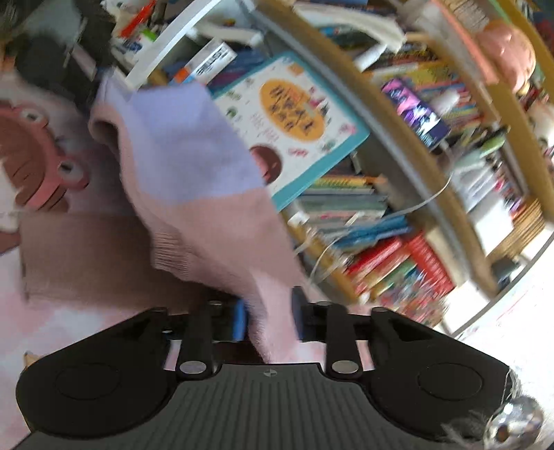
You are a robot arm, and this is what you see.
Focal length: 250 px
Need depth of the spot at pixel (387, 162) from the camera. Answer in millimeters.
Depth: 582 millimeters.
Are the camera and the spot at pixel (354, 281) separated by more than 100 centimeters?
no
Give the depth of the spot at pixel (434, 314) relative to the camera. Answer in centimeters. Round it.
The camera is 51 centimeters from the spot at pixel (434, 314).
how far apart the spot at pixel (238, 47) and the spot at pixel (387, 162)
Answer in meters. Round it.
It's about 0.44 meters.
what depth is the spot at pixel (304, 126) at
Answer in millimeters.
The depth is 436 millimeters.
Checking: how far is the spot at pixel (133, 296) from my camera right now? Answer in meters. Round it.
0.16 meters or so.
